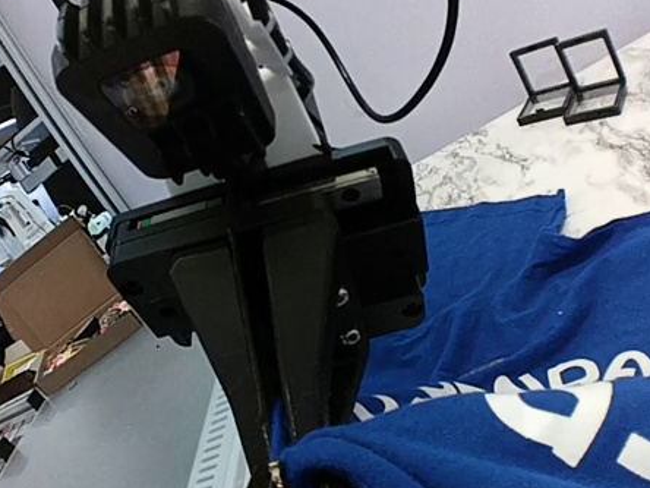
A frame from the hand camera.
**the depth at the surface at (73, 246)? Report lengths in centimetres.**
75.7 centimetres

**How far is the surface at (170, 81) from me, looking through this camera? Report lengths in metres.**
0.096 metres

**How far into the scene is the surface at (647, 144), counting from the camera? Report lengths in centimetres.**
39.3 centimetres

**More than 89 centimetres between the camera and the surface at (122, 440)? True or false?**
false

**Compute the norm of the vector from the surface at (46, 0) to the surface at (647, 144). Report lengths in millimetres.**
804 millimetres

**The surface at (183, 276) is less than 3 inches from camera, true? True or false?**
false

